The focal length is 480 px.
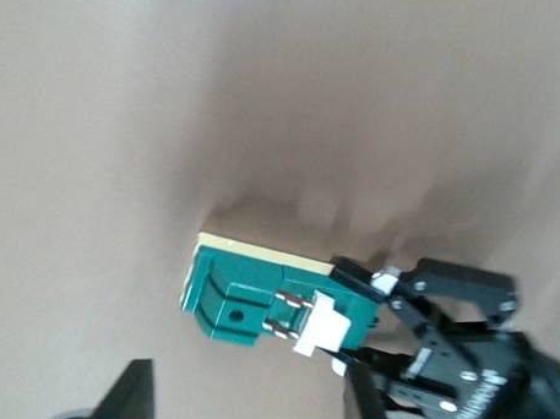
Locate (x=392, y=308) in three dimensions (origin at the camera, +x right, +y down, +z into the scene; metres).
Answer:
(0.067, 0.059, 0.283)

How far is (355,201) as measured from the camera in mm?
296

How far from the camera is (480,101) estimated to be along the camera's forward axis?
0.907 feet

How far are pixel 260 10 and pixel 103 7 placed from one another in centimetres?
7.8

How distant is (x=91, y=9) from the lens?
0.774ft

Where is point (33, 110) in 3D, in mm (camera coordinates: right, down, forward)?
(-132, -53, 254)

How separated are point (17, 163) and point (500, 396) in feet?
1.00

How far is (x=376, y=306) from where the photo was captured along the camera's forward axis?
0.30m

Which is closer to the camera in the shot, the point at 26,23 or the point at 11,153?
the point at 26,23

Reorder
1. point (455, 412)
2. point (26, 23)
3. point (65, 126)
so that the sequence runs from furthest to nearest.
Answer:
point (455, 412), point (65, 126), point (26, 23)

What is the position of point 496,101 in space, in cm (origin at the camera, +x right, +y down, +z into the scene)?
(12.8, -6.4, 27.7)

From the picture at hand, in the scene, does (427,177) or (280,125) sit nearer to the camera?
(280,125)

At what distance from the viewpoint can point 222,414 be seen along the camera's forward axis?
36.1 cm

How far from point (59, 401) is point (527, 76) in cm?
37.7

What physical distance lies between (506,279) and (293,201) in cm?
13.1

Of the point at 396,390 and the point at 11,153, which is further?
the point at 396,390

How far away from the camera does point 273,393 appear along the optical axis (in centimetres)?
35.7

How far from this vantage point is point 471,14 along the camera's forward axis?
255 millimetres

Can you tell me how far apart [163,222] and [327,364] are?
16.2cm

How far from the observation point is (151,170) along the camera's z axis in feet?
0.90

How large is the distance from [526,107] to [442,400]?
0.18m

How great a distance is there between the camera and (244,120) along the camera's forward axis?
0.878 feet

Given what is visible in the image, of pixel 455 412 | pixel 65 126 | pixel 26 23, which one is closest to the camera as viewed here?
pixel 26 23
